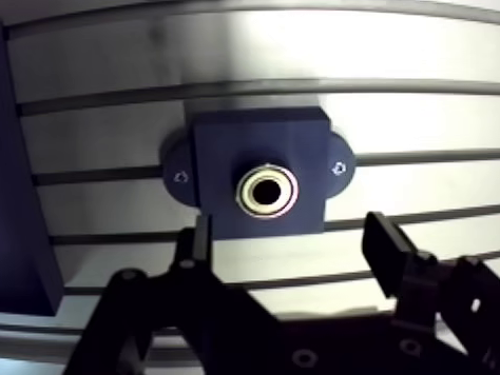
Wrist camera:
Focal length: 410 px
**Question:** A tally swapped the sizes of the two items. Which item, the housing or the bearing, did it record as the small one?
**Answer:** The housing

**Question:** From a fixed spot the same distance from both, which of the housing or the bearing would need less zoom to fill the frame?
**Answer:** The housing

